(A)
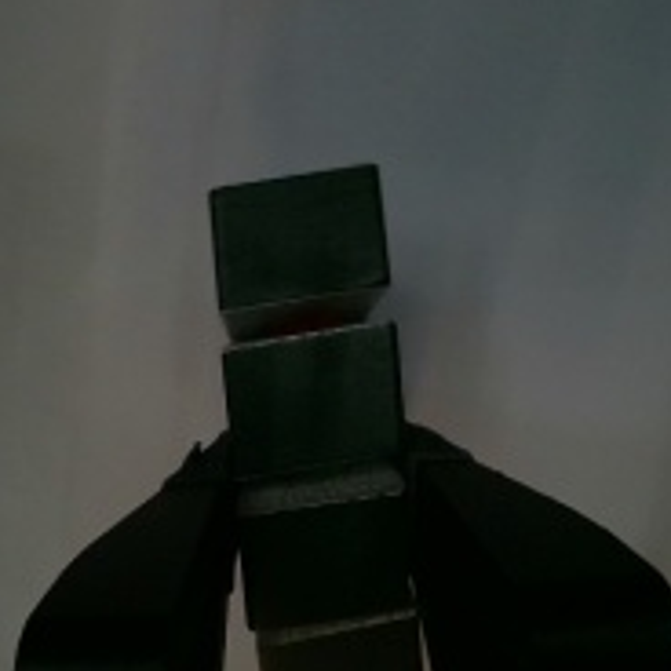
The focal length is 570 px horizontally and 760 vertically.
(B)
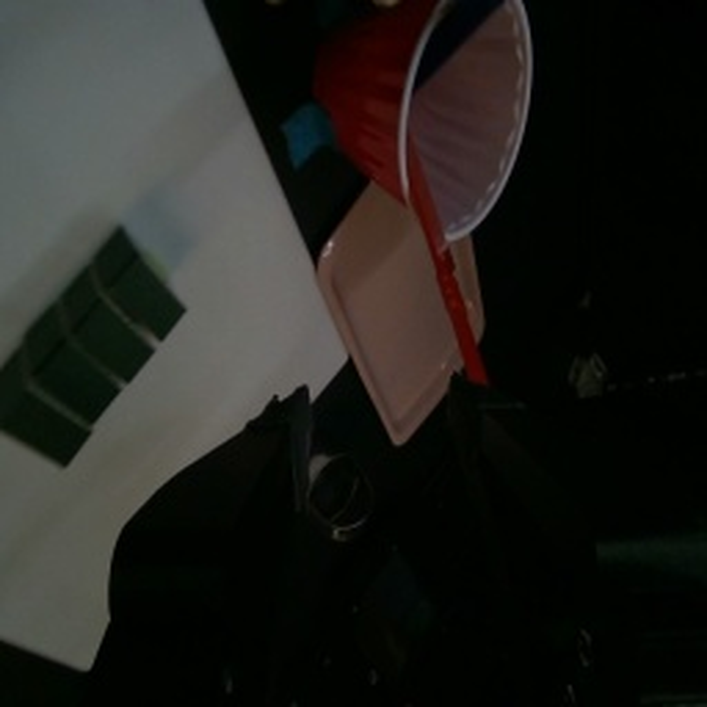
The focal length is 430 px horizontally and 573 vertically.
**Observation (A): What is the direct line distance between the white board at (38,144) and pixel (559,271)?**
18.2 cm.

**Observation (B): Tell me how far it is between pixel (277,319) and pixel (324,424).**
11.3 cm.

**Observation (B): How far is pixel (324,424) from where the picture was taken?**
42.0 cm.

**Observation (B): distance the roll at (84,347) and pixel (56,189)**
6.1 cm.

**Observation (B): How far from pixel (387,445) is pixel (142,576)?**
44.8 cm.

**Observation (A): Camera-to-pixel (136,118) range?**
19.7 cm.

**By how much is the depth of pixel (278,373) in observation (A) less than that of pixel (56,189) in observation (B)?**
10.0 cm.

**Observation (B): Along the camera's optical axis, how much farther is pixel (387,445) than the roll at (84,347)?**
29.8 cm.

